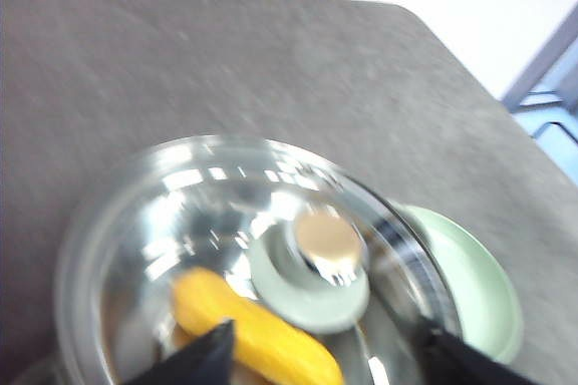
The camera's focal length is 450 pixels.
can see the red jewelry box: No.
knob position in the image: <324, 246>
